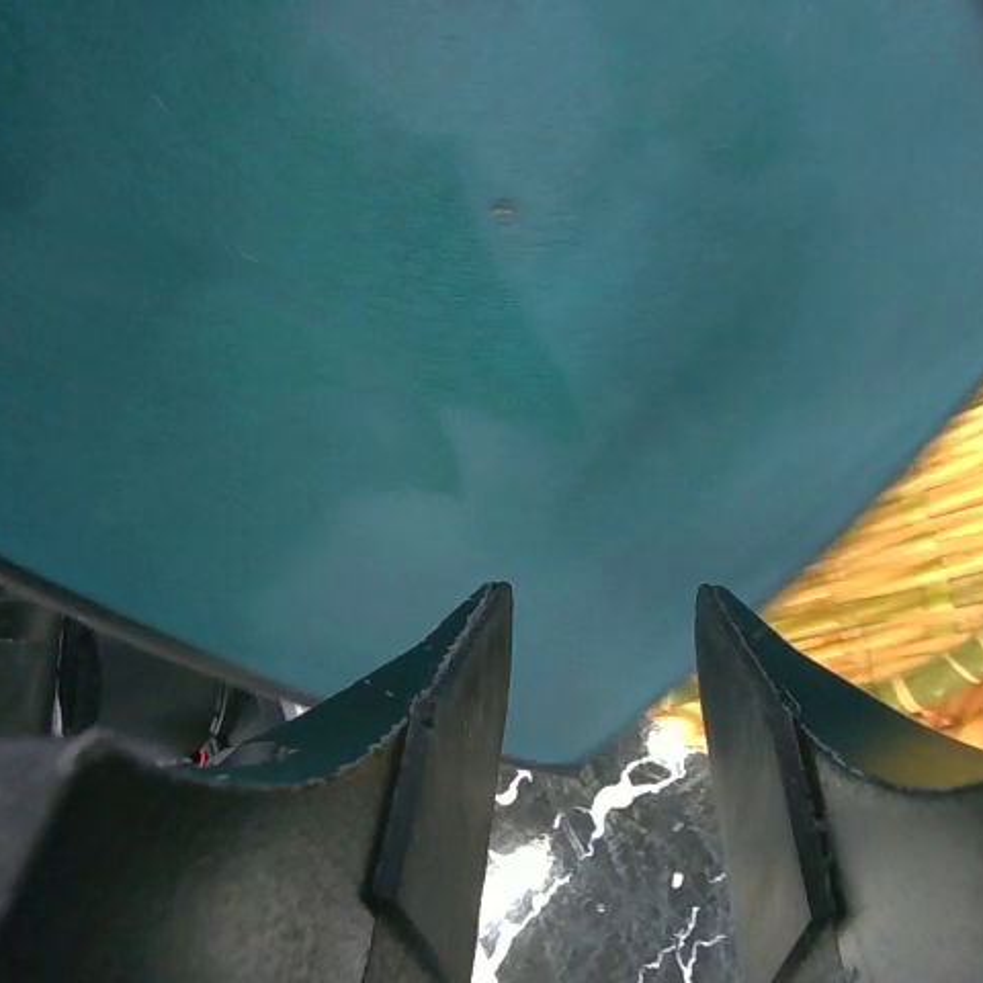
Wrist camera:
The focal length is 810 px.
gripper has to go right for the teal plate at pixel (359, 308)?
No
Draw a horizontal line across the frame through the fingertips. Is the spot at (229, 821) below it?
Yes
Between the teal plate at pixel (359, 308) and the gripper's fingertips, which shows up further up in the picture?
The teal plate at pixel (359, 308)
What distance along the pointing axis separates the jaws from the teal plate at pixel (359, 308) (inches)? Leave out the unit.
0.6
